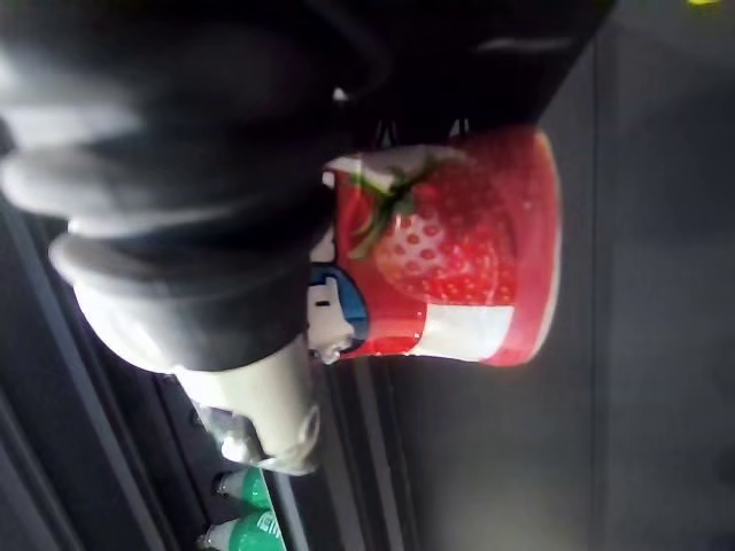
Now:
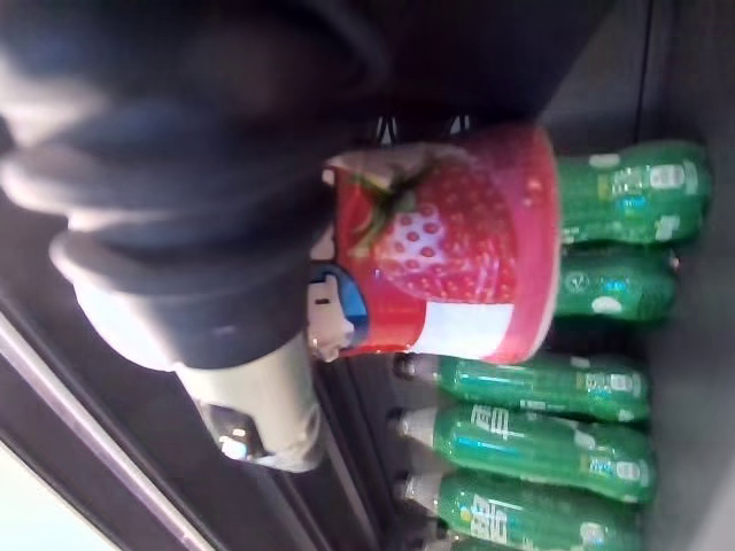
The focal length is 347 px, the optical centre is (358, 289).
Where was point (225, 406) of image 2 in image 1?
on the gripper
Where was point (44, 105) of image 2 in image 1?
on the gripper
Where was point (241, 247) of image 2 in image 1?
on the gripper
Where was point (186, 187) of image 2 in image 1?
on the gripper
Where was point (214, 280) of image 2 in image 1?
on the gripper
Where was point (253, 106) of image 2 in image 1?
on the gripper
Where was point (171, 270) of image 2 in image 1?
on the gripper
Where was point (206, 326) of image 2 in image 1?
on the gripper
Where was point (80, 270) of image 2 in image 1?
on the gripper
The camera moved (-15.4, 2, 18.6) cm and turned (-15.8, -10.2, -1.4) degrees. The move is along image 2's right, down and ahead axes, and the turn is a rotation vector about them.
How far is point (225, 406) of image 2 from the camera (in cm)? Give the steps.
Same point in image 1: it moves with the camera, so can't triangulate
Depth ≈ 9.4 cm
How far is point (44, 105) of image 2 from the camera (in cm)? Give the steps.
Same point in image 1: it moves with the camera, so can't triangulate
Depth ≈ 4.4 cm
